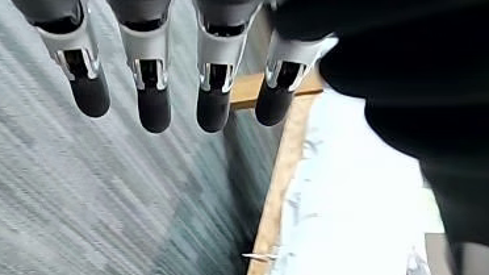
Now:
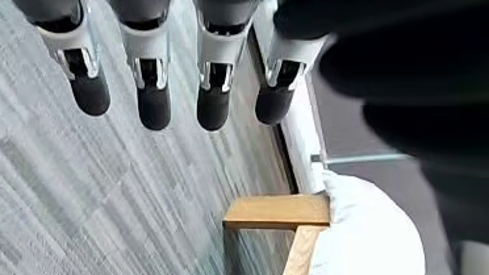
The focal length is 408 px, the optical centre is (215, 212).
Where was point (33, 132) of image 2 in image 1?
[18, 14]
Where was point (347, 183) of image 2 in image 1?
hidden
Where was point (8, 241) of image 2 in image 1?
[19, 126]
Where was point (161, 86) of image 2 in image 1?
on the gripper
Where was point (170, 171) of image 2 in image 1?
hidden
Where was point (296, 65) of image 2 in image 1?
on the gripper
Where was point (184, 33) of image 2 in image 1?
out of view
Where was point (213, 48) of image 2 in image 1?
on the gripper
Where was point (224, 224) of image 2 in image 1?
hidden
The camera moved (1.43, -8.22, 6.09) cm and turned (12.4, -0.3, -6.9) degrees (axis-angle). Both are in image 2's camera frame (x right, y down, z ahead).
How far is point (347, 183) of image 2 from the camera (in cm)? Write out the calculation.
Match in image 1: hidden, so can't triangulate
Depth ≈ 123.1 cm
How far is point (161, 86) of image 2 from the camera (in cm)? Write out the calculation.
Match in image 1: it moves with the camera, so can't triangulate
Depth ≈ 16.3 cm
